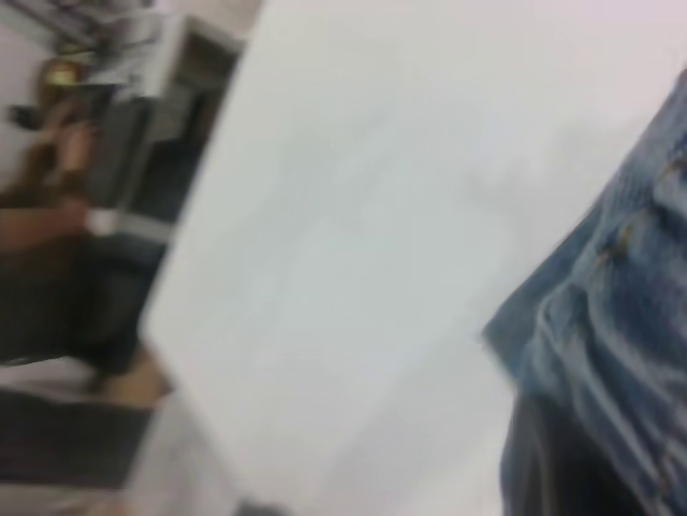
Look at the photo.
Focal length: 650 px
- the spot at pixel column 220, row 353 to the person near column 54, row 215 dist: 133.7 cm.
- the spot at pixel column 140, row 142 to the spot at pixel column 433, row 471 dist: 139.2 cm.
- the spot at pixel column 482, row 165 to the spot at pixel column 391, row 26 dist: 20.7 cm.
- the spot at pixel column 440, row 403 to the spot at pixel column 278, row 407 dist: 19.7 cm.
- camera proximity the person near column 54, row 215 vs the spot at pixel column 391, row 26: The spot at pixel column 391, row 26.
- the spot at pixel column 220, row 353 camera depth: 69.2 cm.
